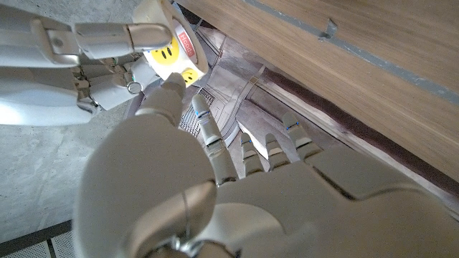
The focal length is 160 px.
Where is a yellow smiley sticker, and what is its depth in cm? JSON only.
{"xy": [165, 56], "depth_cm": 14.2}
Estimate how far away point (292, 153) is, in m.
0.458
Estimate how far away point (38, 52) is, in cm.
8.9
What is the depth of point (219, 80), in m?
0.625
